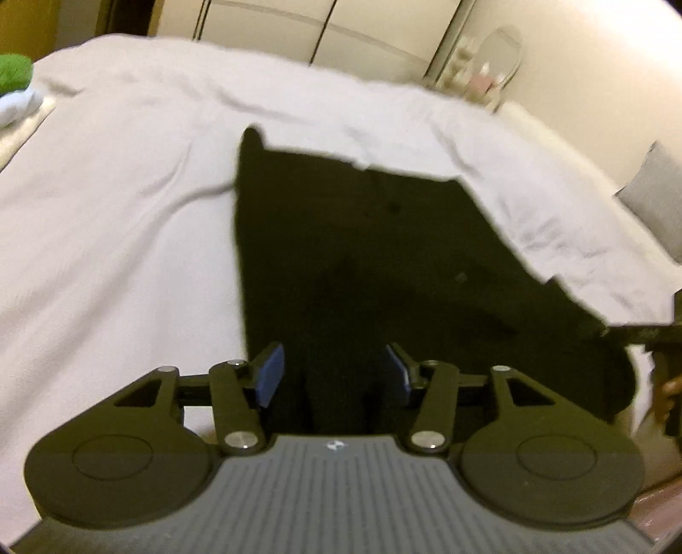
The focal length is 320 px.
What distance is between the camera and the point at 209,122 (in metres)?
0.40

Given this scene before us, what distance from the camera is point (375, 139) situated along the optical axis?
626 millimetres

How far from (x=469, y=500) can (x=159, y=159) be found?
373 mm

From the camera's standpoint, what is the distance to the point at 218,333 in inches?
7.27

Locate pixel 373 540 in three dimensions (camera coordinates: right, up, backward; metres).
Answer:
(0.006, -0.041, -0.035)

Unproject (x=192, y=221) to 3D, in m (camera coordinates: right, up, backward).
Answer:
(-0.122, 0.043, -0.247)

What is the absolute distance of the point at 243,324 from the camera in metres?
0.20

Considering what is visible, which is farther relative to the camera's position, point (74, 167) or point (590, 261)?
point (590, 261)

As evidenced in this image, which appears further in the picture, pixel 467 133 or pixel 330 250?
pixel 467 133

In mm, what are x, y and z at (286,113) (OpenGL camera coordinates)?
(-94, 298, -535)

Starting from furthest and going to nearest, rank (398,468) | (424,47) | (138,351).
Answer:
(424,47)
(138,351)
(398,468)

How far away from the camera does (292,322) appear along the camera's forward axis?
0.653 ft

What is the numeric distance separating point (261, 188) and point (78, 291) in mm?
204

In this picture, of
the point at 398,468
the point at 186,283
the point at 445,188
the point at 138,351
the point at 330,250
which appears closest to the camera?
the point at 398,468

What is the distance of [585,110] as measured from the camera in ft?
3.59

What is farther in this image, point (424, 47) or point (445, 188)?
point (424, 47)

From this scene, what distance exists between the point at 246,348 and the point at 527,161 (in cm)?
92.8

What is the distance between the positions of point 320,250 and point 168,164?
19.8 centimetres

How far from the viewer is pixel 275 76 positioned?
699 millimetres

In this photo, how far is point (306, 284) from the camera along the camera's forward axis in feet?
0.75

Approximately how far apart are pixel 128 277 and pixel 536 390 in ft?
0.75

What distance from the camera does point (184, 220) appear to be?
0.800 ft
